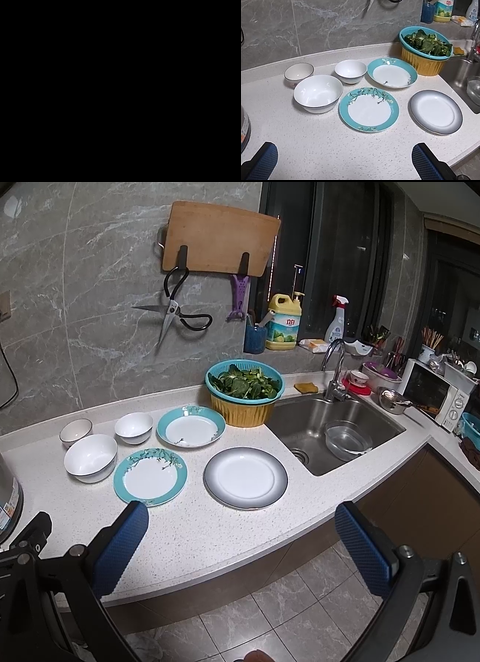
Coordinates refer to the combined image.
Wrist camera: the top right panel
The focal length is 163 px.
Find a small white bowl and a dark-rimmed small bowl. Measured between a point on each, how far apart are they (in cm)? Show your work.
Small white bowl: pixel (350, 71), depth ≈ 65.5 cm
Dark-rimmed small bowl: pixel (299, 73), depth ≈ 64.6 cm
Gap across the image ≈ 21.1 cm
Depth gap = 65.5 - 64.6 = 0.9 cm
Distance = √(gap across the image² + depth gap²) = √(21.1² + 0.9²) = 21.1 cm
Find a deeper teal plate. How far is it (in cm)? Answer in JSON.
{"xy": [392, 76], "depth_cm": 64.6}
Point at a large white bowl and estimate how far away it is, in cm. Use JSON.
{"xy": [318, 93], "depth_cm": 57.9}
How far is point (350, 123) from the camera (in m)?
0.467
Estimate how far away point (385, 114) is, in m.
0.496
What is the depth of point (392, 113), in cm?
48.8
